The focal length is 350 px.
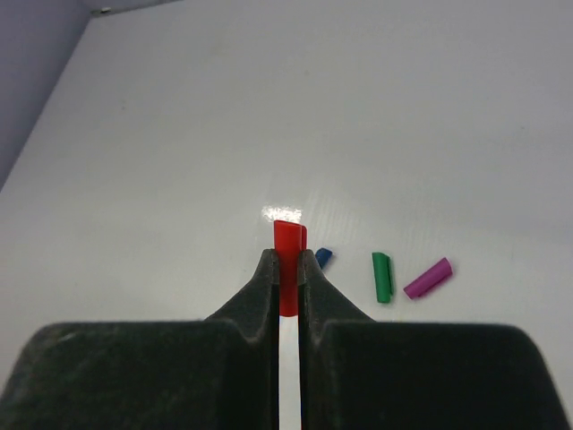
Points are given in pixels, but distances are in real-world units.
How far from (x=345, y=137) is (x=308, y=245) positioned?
0.119 metres

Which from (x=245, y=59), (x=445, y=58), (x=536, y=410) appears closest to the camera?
(x=536, y=410)

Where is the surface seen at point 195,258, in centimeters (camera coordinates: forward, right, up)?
(38.5, -10.6, -4.2)

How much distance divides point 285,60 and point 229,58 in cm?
9.3

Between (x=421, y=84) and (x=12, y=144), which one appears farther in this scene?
(x=12, y=144)

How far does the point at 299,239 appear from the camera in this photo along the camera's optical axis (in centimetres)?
13.9

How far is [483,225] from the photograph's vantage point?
0.917 feet

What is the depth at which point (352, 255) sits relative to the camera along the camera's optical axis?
0.315 metres

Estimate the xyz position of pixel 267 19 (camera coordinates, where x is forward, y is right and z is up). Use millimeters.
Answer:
(480, -35, 276)

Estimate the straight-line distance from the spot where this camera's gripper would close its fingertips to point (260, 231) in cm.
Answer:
21.6

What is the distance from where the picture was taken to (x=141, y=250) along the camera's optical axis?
422mm

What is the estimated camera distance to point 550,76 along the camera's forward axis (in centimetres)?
29.9

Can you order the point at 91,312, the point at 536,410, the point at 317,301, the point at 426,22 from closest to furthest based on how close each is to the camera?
the point at 536,410, the point at 317,301, the point at 426,22, the point at 91,312

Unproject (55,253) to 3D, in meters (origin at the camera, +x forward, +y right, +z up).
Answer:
(0.488, -0.332, -0.048)

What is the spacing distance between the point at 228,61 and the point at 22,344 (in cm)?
46.3

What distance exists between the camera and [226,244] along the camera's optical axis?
14.74 inches

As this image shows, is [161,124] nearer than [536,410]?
No

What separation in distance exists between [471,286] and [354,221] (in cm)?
11.0

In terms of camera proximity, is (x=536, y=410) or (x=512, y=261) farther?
(x=512, y=261)

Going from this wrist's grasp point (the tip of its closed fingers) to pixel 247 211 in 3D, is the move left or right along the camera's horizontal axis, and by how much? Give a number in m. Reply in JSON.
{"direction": "left", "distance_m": 0.047}

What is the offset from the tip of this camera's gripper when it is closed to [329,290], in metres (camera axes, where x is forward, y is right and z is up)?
(-0.051, 0.011, -0.004)

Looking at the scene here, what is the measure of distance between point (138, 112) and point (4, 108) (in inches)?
12.17

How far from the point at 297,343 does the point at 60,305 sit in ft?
1.099

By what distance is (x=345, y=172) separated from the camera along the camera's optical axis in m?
0.347

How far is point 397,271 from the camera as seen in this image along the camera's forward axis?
0.294 m

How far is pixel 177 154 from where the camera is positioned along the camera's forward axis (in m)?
0.455

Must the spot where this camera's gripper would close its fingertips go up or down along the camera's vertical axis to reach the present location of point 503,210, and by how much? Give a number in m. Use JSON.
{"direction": "up", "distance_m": 0.024}
